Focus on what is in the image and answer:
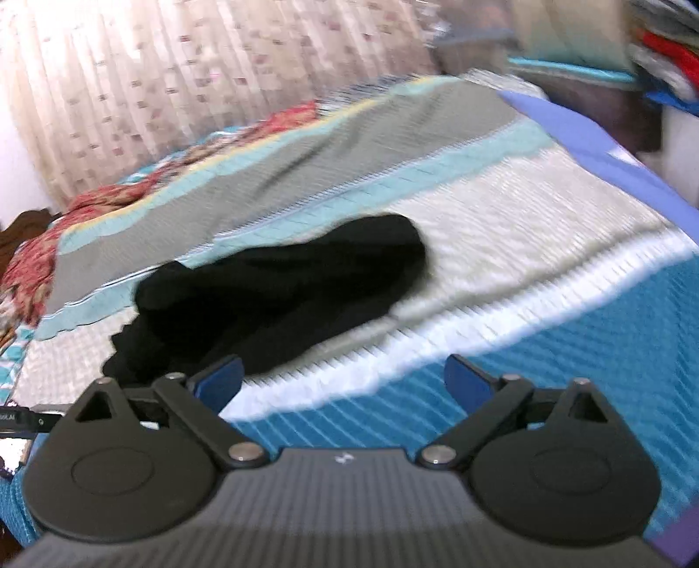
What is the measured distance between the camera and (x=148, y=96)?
1.003 meters

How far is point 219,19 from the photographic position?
2.834 ft

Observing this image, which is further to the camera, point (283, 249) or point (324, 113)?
point (324, 113)

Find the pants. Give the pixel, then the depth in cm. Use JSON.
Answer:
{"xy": [280, 302], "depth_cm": 30.7}

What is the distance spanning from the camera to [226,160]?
0.744 m

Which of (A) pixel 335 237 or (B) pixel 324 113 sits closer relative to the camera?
(A) pixel 335 237

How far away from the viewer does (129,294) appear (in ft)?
2.009

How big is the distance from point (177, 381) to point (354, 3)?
131.3 centimetres

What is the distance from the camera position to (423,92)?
583mm

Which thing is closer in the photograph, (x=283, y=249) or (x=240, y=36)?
(x=283, y=249)

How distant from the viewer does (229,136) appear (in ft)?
3.168

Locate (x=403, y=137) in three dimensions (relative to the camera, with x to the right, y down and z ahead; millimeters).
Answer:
(112, -260, 540)

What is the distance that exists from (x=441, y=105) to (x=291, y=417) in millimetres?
579

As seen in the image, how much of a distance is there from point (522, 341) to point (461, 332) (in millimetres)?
51

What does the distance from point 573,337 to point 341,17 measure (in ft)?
4.102

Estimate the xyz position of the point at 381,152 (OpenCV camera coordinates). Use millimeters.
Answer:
(70, -232, 547)

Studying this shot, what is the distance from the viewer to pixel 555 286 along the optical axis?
0.238 m

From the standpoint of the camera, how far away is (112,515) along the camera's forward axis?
0.032 meters
